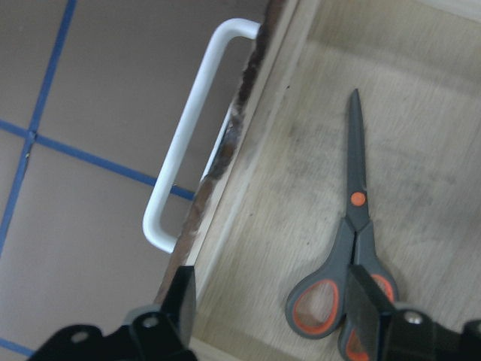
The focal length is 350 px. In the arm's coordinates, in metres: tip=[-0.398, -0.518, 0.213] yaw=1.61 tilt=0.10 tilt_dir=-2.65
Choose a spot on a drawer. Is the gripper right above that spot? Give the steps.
Drawer: at (267, 210)
Where the gripper would land: (265, 258)
Offset right in the image ≈ 0.002 m
Offset up in the image ≈ 0.035 m
Image right, in the arm's axes = (cos(yaw), sin(yaw)) = (cos(1.61), sin(1.61)) = (-0.039, 0.999)
Image up, in the arm's axes = (-sin(yaw), cos(yaw)) = (-0.999, -0.039)
Move = offset right × image right + offset up × image up = 0.002 × (-0.039, 0.999) + 0.035 × (-0.999, -0.039) = (-0.035, 0.001) m
New position = tip + move = (-0.398, -0.518) + (-0.035, 0.001) = (-0.433, -0.517) m
Length of the move = √((-0.035)² + 0.001²) = 0.035 m
Lined up (within 0.02 m)? 0.035 ≥ 0.02, so no
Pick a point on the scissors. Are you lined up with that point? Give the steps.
Scissors: at (323, 289)
Where the gripper would land: (265, 258)
Offset right in the image ≈ 0.039 m
Offset up in the image ≈ -0.018 m
Image right, in the arm's axes = (cos(yaw), sin(yaw)) = (cos(1.61), sin(1.61)) = (-0.039, 0.999)
Image up, in the arm's axes = (-sin(yaw), cos(yaw)) = (-0.999, -0.039)
Move = offset right × image right + offset up × image up = 0.039 × (-0.039, 0.999) + (-0.018) × (-0.999, -0.039) = (0.016, 0.040) m
New position = tip + move = (-0.398, -0.518) + (0.016, 0.040) = (-0.382, -0.478) m
Length of the move = √(0.016² + 0.040²) = 0.043 m
Lined up (within 0.02 m)? 0.043 ≥ 0.02, so no
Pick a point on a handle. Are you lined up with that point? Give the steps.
Handle: at (234, 28)
Where the gripper would land: (265, 258)
Offset right in the image ≈ -0.018 m
Offset up in the image ≈ 0.156 m
Image right, in the arm's axes = (cos(yaw), sin(yaw)) = (cos(1.61), sin(1.61)) = (-0.039, 0.999)
Image up, in the arm's axes = (-sin(yaw), cos(yaw)) = (-0.999, -0.039)
Move = offset right × image right + offset up × image up = -0.018 × (-0.039, 0.999) + 0.156 × (-0.999, -0.039) = (-0.155, -0.024) m
New position = tip + move = (-0.398, -0.518) + (-0.155, -0.024) = (-0.553, -0.542) m
Length of the move = √((-0.155)² + (-0.024)²) = 0.157 m
Lined up (within 0.02 m)? 0.157 ≥ 0.02, so no
